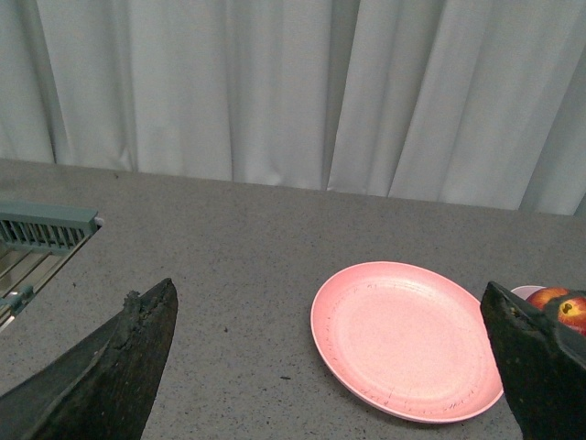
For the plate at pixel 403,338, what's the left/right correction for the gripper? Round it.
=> right: 0.12 meters
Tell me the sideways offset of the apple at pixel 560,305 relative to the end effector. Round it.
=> right: 0.29 meters
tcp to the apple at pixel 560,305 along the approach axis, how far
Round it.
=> 0.23 meters
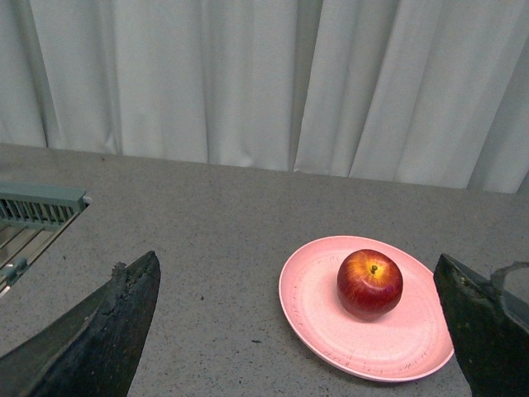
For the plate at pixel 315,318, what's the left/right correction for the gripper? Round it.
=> right: 0.05 meters
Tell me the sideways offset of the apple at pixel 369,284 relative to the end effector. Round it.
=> right: 0.11 meters
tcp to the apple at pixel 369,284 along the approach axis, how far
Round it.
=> 0.20 meters
